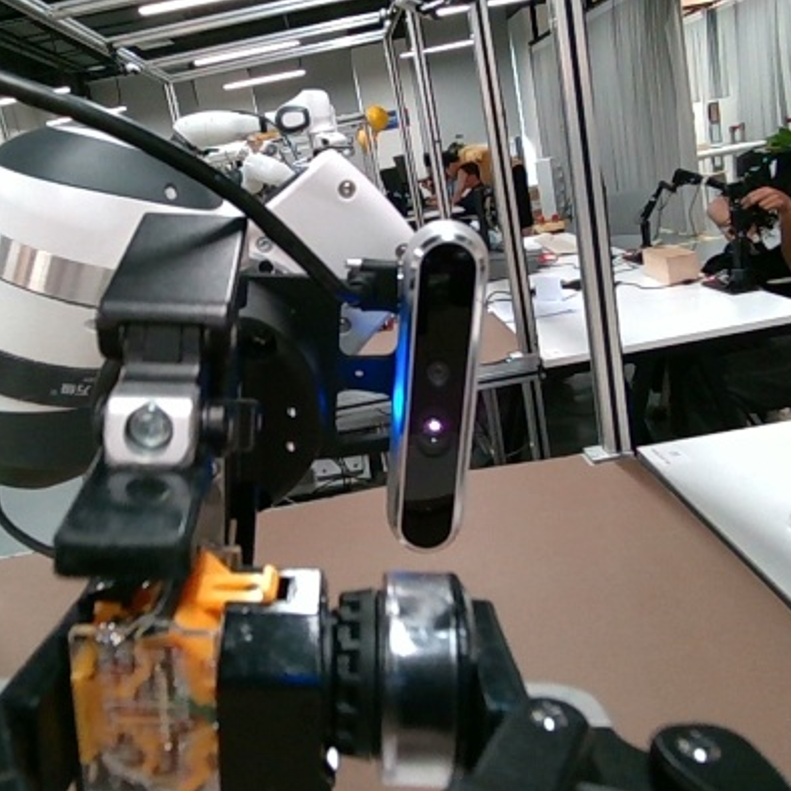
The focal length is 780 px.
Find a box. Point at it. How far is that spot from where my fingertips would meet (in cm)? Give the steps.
Where the fingertips would meet: pixel (289, 635), depth ≈ 16.4 cm
Box: pixel (671, 264), depth ≈ 248.7 cm
Forward = object depth - fingertip depth = 248.7 - 16.4 = 232.3 cm
Right of the fingertips ≈ 107.4 cm
Down from the fingertips ≈ -34.4 cm
Total distance = √(forward² + right² + down²) = √(232.3² + 107.4² + (-34.4)²) = 258.2 cm
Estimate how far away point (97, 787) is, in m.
0.13
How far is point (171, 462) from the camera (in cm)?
14.0
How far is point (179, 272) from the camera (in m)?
0.17
